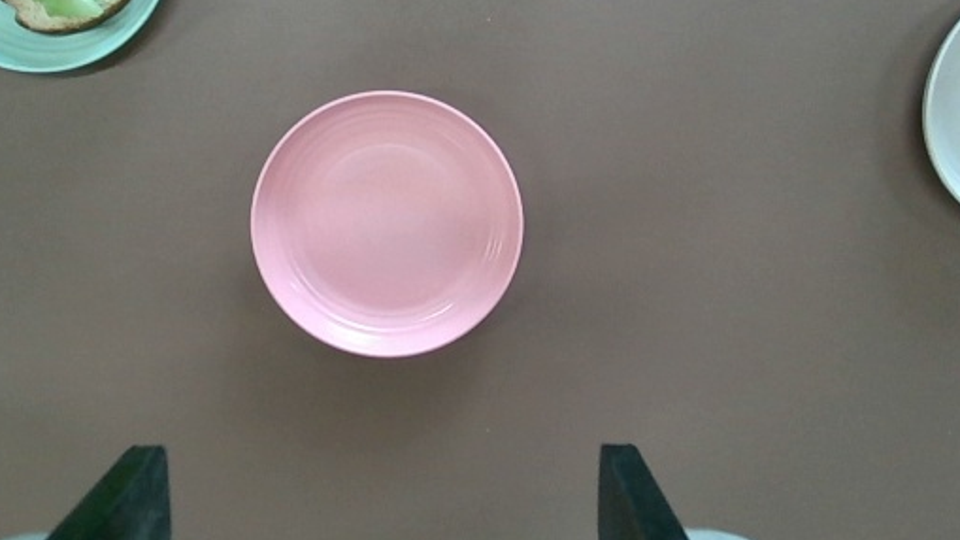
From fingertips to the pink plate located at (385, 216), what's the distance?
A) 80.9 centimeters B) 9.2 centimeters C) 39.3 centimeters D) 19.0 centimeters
C
